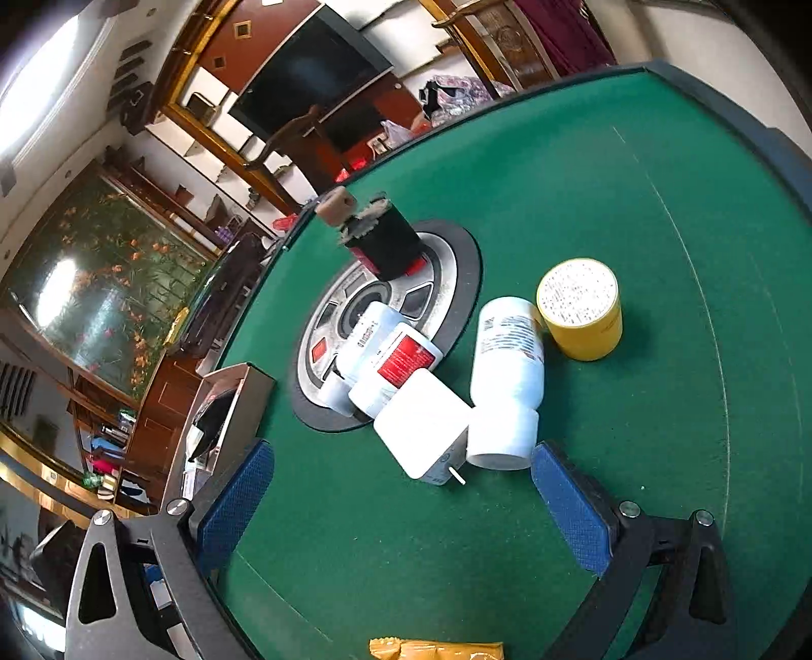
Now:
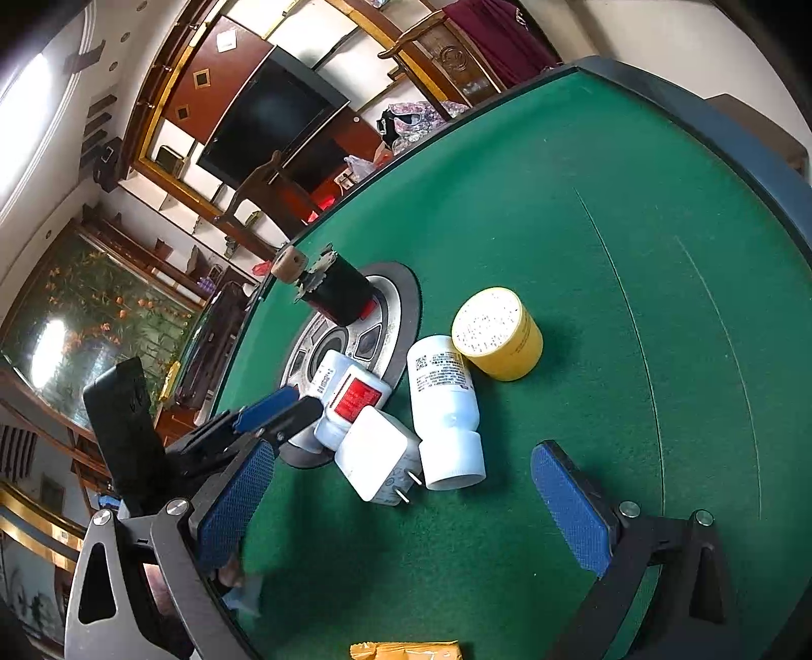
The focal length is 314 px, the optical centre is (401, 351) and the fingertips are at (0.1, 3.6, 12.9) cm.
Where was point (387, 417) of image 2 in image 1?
[443, 383]
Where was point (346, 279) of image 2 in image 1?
[397, 231]
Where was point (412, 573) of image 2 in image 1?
[455, 564]
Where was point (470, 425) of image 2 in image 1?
[533, 402]
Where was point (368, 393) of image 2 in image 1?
[421, 354]
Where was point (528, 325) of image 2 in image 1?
[618, 304]
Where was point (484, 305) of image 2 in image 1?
[575, 275]
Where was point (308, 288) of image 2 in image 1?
[355, 234]
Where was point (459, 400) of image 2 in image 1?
[528, 371]
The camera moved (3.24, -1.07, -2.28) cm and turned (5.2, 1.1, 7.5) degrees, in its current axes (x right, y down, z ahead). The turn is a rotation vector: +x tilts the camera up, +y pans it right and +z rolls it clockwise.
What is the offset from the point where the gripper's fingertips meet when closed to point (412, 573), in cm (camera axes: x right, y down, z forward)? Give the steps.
Match in image 1: (455, 564)
Lens distortion: too large to triangulate
Depth by eye ≈ 14.2 cm
Right of the camera ≈ 0.7 cm
Down from the camera ≈ 12.3 cm
From the fingertips = (right, down, depth) - fingertips = (0.7, 12.3, 14.2) - (0.1, 3.6, 12.9) = (0.6, 8.7, 1.3) cm
Between the fingers? no
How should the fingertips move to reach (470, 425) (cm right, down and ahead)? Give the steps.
Match in image 1: (533, 402)
Lens distortion: too large to triangulate
Depth by eye ≈ 14.8 cm
Right of the camera ≈ 3.4 cm
Down from the camera ≈ 3.6 cm
From the fingertips = (right, down, depth) - fingertips = (3.4, 3.6, 14.8) - (0.1, 3.6, 12.9) = (3.3, 0.0, 1.9) cm
Between the fingers? no
